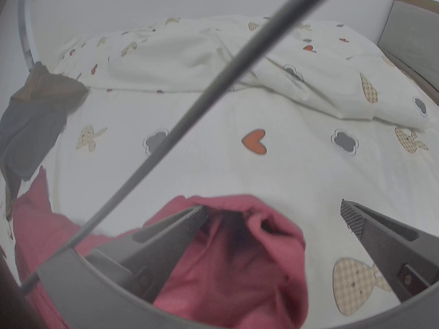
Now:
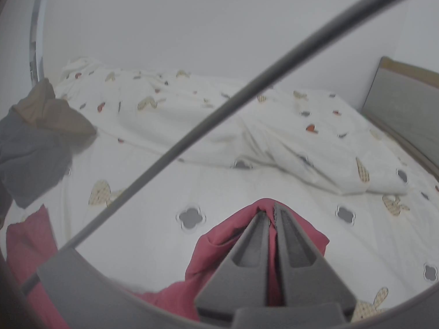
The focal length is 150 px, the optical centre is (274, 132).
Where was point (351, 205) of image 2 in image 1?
[354, 131]
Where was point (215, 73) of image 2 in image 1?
[206, 14]
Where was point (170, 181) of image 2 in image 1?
[146, 112]
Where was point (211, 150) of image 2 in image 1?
[189, 75]
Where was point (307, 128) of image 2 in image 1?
[304, 48]
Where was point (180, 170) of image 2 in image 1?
[158, 100]
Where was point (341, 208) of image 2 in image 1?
[340, 133]
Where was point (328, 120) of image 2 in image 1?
[333, 46]
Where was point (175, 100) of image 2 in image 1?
[155, 37]
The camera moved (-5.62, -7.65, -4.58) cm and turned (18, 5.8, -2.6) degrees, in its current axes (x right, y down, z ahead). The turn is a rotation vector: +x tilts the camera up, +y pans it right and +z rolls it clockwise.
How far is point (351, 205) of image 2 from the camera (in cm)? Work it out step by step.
Match in image 1: (354, 131)
Lens distortion: too large to triangulate
Estimated depth ≈ 28.1 cm
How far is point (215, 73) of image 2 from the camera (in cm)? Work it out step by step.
Match in image 1: (206, 14)
Lens distortion: too large to triangulate
Estimated depth ≈ 71.1 cm
